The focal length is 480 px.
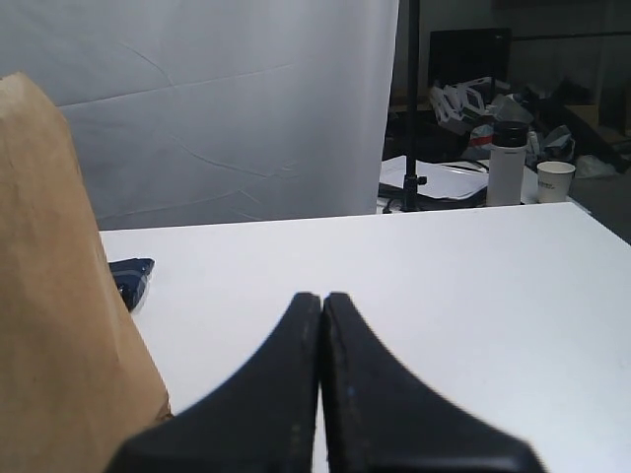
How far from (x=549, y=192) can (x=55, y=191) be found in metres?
1.031

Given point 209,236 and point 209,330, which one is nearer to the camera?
point 209,330

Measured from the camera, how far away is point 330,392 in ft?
0.293

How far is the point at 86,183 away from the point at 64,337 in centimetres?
92.4

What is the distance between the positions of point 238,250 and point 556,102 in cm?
273.1

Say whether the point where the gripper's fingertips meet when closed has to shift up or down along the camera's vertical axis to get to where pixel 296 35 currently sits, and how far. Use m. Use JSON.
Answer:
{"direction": "up", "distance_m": 0.373}

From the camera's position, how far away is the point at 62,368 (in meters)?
0.197

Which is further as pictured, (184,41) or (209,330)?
(184,41)

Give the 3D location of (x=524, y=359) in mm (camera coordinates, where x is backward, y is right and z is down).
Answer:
(-438, 187, 128)

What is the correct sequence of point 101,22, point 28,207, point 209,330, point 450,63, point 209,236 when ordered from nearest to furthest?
point 28,207, point 209,330, point 209,236, point 101,22, point 450,63

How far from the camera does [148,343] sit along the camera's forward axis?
482mm

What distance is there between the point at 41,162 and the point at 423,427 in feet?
0.628

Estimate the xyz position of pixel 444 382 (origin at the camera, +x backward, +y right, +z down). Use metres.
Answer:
(-0.414, 0.110, 0.141)

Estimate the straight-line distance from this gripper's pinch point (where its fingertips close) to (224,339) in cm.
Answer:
38.4

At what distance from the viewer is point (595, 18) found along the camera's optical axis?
2.817 meters

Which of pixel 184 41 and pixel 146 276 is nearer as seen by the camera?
pixel 146 276

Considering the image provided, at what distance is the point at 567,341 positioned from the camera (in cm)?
45.9

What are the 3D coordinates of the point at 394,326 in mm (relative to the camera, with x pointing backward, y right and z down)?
(-488, 80, 111)

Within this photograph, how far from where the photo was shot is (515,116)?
284.7 centimetres

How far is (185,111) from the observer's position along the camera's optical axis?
972 mm

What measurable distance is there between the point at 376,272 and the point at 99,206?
72.7 cm

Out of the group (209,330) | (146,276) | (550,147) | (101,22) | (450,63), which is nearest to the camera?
(209,330)

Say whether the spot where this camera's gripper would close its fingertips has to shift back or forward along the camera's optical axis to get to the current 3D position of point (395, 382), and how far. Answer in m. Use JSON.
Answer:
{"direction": "back", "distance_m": 0.045}

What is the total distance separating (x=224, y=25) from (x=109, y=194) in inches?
17.13

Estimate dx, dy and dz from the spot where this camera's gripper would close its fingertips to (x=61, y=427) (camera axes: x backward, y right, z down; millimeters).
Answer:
(-79, -104, 52)

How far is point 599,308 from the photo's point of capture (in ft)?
1.646

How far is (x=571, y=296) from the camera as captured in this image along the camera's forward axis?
526 millimetres
